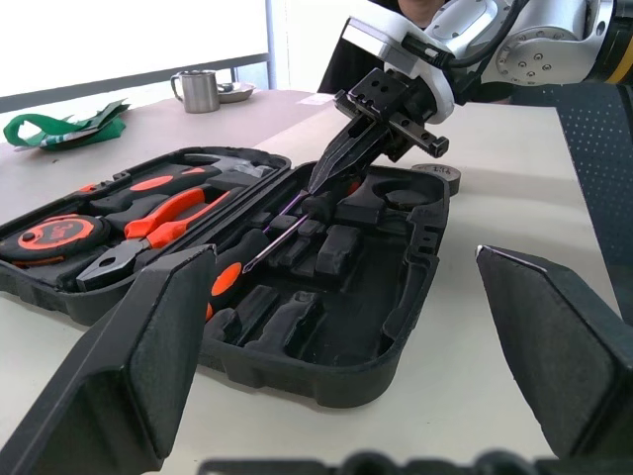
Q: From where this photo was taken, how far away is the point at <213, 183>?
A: About 33.9cm
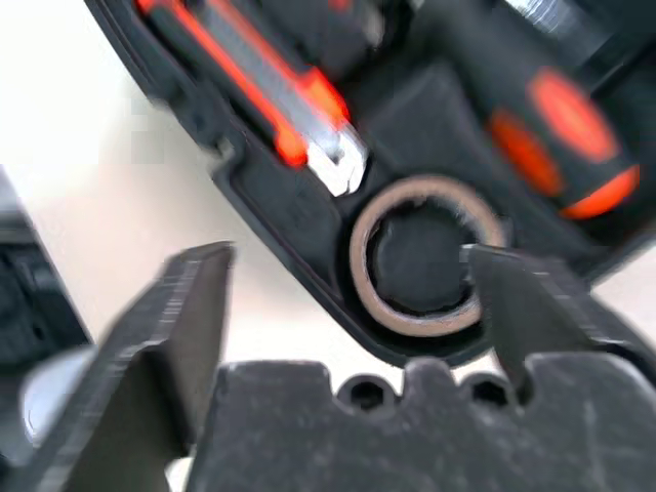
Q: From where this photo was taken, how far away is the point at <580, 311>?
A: About 6.7cm
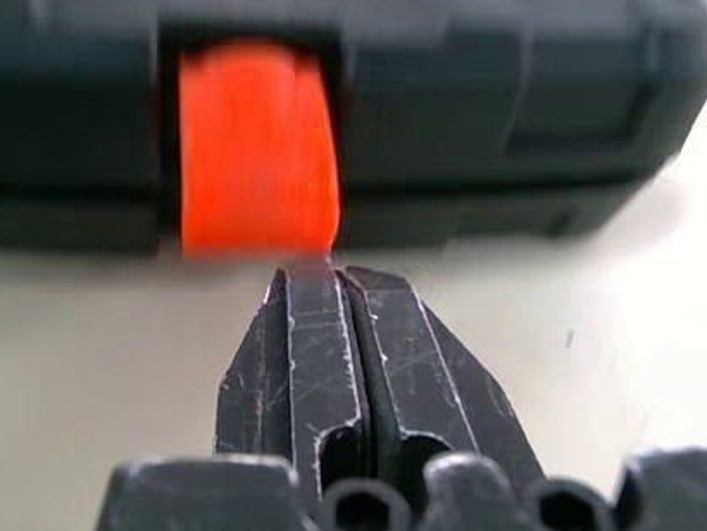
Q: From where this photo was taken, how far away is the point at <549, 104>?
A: About 15.6cm
